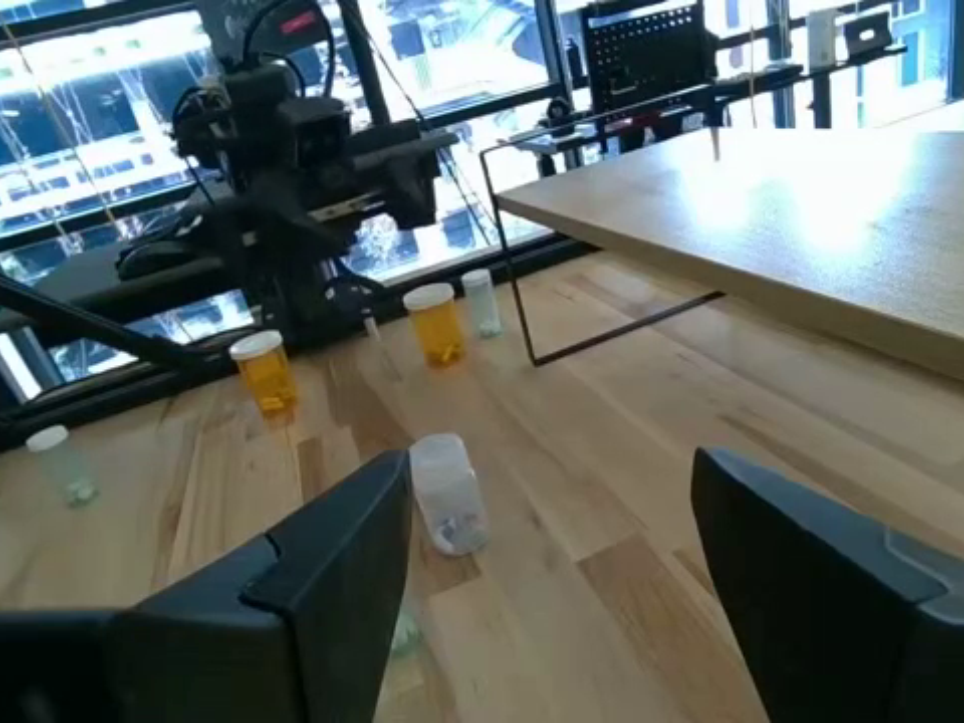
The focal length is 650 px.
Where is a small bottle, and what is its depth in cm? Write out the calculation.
Location: (485, 318)
Edges: (474, 270), (490, 336)
Span in the image = sqrt((490 - 474)^2 + (336 - 270)^2) = 68 px
True span ≈ 6.5 cm
Distance from the camera = focal length * true span / span in the image = 650 * 6.5 / 68 = 62.1 cm
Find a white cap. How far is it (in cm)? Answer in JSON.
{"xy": [262, 342], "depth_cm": 56.5}
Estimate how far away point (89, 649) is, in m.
0.035
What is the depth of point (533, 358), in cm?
55.3
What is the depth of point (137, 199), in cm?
294.6
